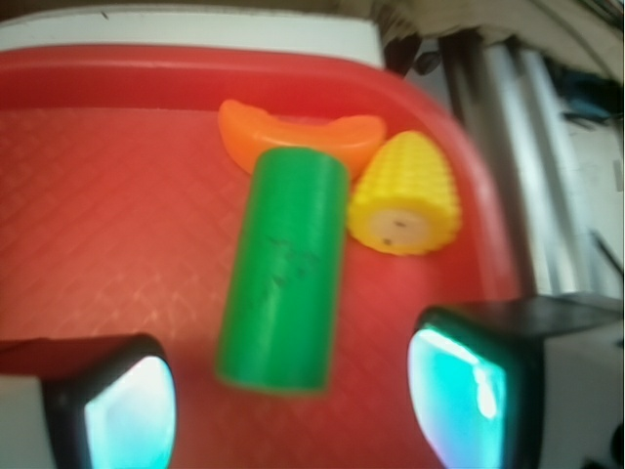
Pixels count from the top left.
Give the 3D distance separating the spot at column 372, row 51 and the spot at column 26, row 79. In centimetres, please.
Approx. 14.4 cm
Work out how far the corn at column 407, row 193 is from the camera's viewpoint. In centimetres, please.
Approx. 9.0 cm
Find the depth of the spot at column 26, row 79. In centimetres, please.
Approx. 10.2 cm
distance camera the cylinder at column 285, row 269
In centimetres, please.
Approx. 8.3 cm
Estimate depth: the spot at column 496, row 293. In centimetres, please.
Approx. 10.1 cm
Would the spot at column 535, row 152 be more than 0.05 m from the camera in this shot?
Yes
